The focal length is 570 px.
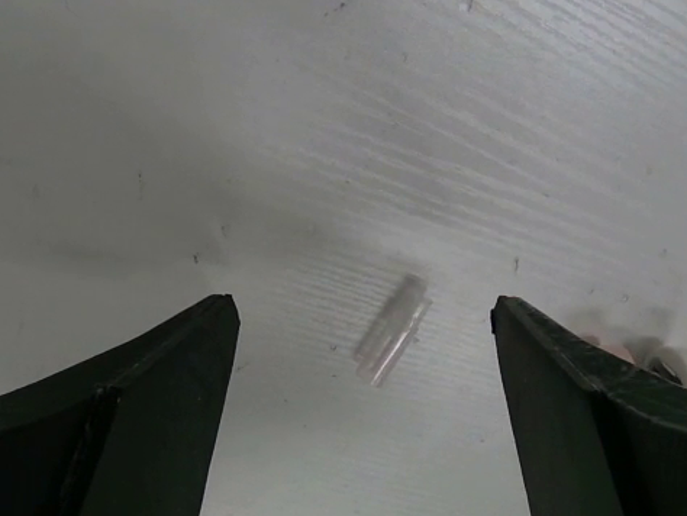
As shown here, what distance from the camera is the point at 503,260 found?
0.175 metres

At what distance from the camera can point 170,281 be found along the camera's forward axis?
16.7 cm

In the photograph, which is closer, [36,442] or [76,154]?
[36,442]

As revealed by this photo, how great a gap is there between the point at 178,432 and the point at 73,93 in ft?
0.292

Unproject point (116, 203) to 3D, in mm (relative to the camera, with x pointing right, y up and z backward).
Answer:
(-61, 15, -157)

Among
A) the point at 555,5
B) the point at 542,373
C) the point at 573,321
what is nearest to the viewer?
the point at 542,373

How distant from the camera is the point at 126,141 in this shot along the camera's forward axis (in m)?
0.151

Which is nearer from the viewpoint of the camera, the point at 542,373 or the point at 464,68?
the point at 542,373

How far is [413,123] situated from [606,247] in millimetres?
76

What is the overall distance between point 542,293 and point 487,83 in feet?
0.232

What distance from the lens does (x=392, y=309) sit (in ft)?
0.582

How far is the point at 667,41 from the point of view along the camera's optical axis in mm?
152

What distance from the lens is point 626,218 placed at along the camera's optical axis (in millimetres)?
173

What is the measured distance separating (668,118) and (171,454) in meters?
0.160

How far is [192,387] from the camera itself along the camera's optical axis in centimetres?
12.0

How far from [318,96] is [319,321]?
0.068 m

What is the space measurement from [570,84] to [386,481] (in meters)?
0.147

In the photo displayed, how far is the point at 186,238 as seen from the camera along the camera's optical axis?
0.163 meters

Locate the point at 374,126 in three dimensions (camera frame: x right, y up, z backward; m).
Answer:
(0.009, 0.036, -0.155)

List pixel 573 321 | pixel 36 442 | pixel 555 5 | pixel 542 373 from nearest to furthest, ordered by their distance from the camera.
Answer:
pixel 36 442, pixel 542 373, pixel 555 5, pixel 573 321

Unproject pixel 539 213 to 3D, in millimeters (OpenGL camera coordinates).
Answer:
(60, 14, -169)

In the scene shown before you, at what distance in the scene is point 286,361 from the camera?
18.1cm

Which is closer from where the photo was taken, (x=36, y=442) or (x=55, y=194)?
(x=36, y=442)
